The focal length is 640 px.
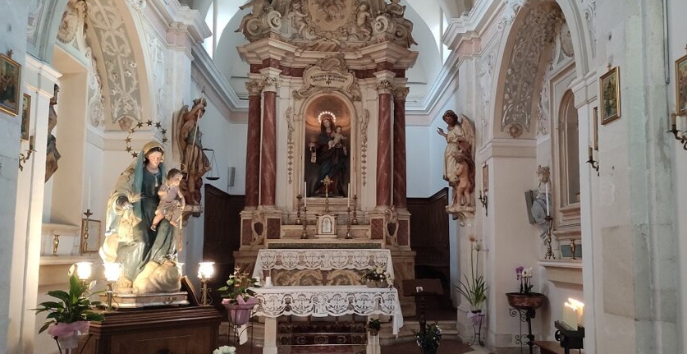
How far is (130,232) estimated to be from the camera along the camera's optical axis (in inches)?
240

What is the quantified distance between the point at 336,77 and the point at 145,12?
3.83 metres

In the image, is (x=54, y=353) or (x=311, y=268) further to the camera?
(x=311, y=268)

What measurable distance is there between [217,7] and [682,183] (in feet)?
40.4

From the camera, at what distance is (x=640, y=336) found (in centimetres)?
444

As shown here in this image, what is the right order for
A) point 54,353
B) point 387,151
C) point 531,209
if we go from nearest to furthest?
point 54,353, point 531,209, point 387,151

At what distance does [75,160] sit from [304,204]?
4321mm

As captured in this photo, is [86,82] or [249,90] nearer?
[86,82]

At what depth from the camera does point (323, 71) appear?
11.8m

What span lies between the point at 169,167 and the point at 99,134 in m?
1.15

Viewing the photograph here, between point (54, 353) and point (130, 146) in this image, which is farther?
point (130, 146)

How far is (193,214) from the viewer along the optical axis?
10.3 m

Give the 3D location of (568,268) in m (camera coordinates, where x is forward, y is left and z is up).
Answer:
(7.62, -2.73, -1.11)

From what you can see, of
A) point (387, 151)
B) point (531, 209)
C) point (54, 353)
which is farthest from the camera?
point (387, 151)

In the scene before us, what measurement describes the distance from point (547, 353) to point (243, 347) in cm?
413

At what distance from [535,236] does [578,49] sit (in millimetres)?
3851

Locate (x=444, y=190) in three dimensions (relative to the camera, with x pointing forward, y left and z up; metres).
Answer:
(13.41, -2.14, -0.30)

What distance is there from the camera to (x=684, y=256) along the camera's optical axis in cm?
432

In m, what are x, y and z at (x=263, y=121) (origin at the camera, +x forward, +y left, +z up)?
(11.49, 1.43, 1.00)

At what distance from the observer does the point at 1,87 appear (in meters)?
4.61

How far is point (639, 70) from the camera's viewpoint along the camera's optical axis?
4.61 metres

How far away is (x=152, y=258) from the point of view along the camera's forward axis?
618 cm

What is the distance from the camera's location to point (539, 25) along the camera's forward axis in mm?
8286
